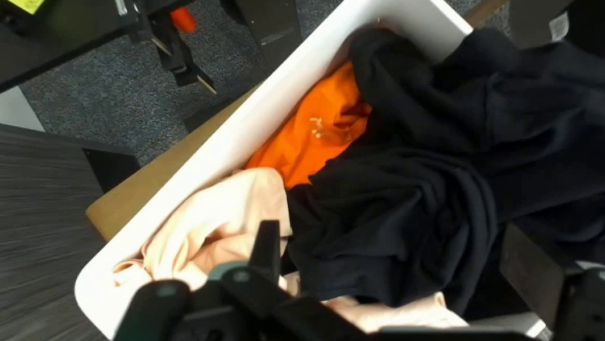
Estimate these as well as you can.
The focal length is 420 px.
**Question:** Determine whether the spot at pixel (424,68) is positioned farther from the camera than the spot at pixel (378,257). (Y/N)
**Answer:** Y

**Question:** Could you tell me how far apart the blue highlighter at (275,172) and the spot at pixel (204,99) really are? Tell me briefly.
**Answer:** I can't find the blue highlighter in this picture.

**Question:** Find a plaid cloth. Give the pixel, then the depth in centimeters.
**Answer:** I don't see the plaid cloth anywhere in the frame.

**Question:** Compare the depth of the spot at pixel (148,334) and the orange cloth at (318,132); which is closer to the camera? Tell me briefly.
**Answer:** The spot at pixel (148,334) is the nearer one.

